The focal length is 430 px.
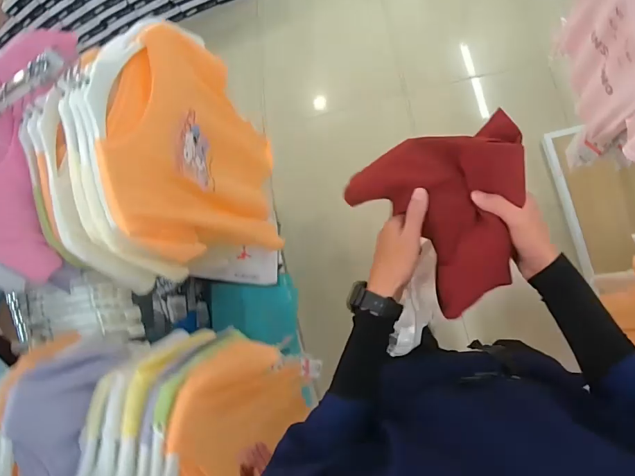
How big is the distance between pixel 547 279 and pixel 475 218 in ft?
0.355

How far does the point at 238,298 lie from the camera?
141.6 cm

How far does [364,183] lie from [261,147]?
0.654 metres

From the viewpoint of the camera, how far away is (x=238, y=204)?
3.216ft

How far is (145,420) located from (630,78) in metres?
0.981

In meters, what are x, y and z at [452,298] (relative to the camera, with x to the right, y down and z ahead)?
(0.144, 0.067, 0.444)

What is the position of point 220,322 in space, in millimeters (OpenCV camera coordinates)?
(-347, 287, 1431)

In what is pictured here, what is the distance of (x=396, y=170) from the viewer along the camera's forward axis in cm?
47.5

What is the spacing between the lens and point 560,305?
41.1cm

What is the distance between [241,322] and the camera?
141.1 centimetres

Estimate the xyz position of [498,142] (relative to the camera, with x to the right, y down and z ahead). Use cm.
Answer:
(18.9, -10.1, 41.1)

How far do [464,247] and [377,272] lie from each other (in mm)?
103

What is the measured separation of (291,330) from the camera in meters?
1.391

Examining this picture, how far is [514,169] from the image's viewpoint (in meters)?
0.413

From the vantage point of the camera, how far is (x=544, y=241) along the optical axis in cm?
40.0

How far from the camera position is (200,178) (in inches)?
33.89

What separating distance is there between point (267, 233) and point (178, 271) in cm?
31.5
